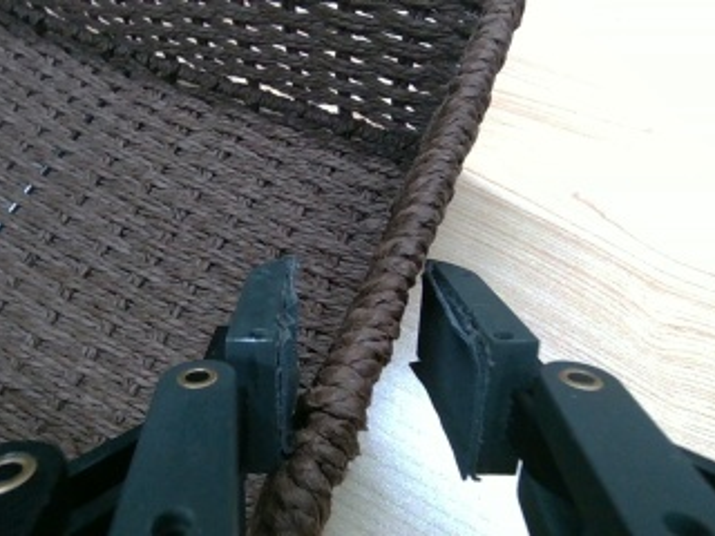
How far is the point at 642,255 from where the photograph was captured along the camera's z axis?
0.756ft

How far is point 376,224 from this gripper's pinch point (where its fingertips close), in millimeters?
106

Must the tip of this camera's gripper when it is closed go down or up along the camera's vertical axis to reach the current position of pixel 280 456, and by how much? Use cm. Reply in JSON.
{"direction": "down", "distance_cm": 2.1}

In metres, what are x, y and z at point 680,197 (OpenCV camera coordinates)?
(0.154, -0.034, 0.245)

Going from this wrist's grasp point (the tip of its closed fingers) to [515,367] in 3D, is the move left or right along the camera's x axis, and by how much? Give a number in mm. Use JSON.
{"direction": "right", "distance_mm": 25}

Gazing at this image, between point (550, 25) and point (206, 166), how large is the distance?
0.221 m

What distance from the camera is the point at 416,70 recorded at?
0.630ft

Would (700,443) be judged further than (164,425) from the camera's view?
Yes

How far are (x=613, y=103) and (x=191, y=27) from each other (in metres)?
0.221

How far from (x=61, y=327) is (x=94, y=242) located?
1.57 inches

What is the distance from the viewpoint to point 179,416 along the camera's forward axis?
60mm

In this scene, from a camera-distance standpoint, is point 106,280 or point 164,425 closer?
point 164,425

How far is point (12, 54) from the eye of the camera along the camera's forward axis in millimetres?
253

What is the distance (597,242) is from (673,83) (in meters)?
0.118

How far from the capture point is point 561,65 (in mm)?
282

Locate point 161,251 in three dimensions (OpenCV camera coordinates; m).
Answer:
(-0.086, -0.007, 0.205)

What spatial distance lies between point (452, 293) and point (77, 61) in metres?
0.262

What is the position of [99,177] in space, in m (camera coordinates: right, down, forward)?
(-0.122, -0.043, 0.220)

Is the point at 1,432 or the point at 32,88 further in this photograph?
the point at 32,88

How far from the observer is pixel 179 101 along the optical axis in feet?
0.791

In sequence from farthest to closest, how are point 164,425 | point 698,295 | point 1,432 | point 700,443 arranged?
point 698,295 > point 700,443 > point 1,432 > point 164,425

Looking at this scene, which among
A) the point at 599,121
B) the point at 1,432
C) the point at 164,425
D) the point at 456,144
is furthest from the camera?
the point at 599,121

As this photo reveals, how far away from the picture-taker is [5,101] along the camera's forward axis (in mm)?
238

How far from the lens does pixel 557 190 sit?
24.4 centimetres

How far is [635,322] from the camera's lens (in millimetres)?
216

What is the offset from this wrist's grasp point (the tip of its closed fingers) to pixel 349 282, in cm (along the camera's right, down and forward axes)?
(-0.3, -0.3, 8.8)
